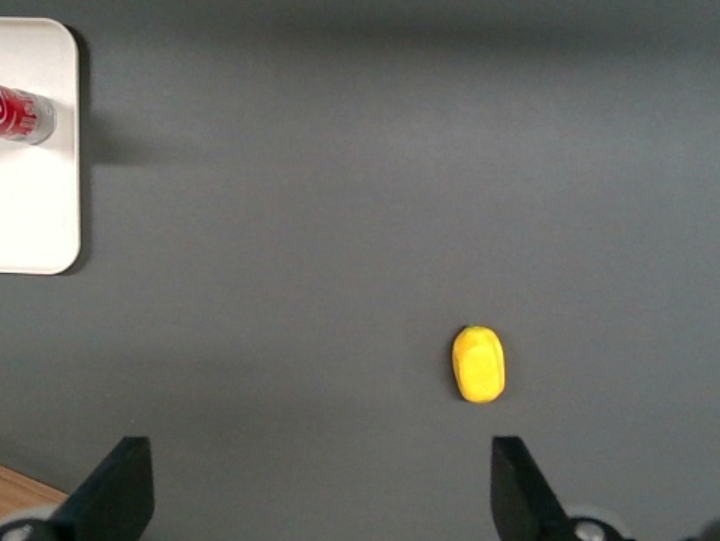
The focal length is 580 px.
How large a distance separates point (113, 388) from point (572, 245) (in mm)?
521

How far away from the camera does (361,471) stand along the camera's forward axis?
0.644 meters

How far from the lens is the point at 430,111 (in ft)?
1.941

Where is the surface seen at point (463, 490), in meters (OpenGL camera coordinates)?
(0.114, -0.243, -0.646)

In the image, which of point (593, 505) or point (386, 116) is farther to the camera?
point (593, 505)

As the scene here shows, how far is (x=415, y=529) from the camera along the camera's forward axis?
65.3cm

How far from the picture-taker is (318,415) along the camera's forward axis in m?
0.636

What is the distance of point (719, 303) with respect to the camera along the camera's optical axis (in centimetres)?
61.6

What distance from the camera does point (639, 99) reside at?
1.931 ft

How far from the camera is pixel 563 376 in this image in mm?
628

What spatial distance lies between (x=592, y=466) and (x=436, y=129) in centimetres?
40.4

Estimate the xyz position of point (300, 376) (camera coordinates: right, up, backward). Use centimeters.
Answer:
(-6.5, -11.5, -63.0)

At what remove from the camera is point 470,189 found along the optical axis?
1.974 ft

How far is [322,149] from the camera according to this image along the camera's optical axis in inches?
23.51

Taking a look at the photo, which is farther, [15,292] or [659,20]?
[15,292]

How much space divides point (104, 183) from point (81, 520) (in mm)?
561

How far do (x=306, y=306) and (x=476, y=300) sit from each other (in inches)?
7.16

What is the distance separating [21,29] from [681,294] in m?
0.749

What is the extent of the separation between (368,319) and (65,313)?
33.1cm

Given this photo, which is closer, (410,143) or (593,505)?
(410,143)

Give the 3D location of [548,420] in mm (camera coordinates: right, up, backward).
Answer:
(205, -163, -635)
